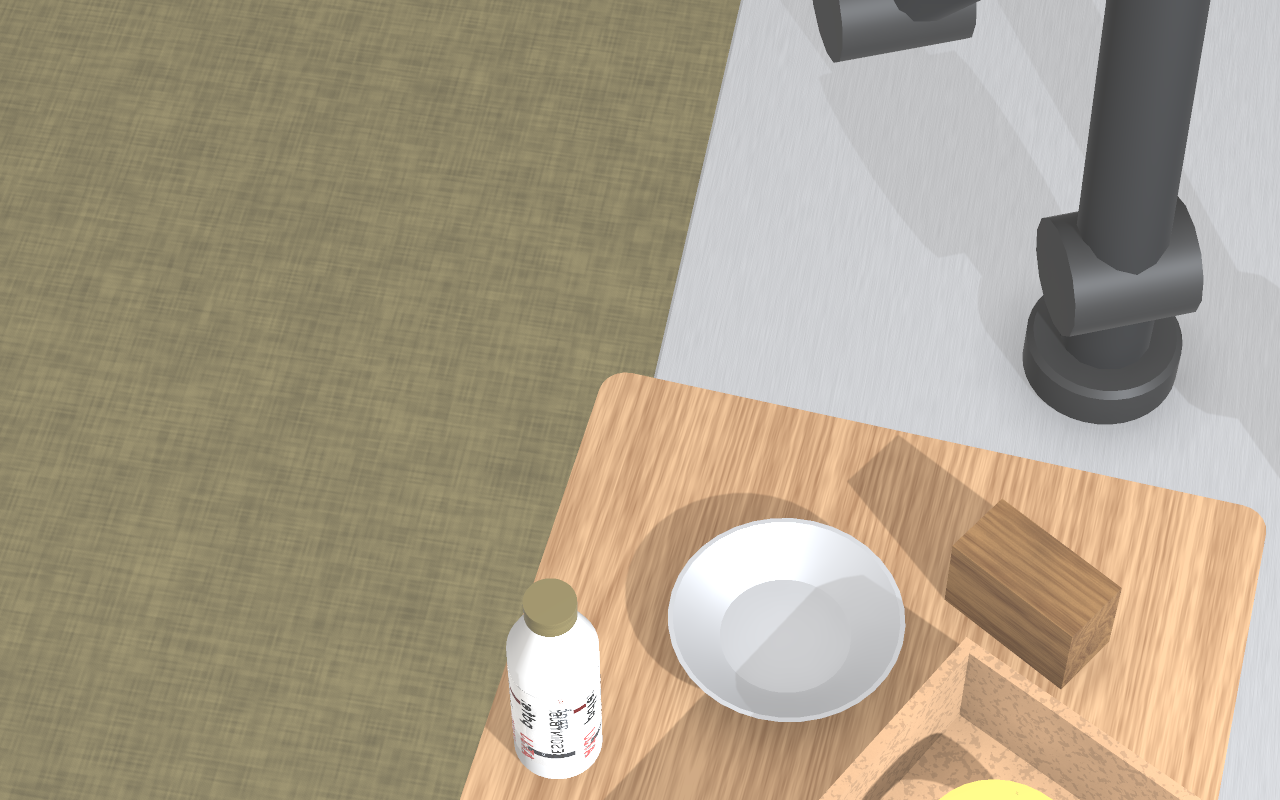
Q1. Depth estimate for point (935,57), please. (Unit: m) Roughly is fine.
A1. 2.1 m

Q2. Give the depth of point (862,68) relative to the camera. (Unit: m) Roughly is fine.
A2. 2.1 m

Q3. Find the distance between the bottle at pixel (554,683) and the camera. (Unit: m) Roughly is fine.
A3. 1.7 m

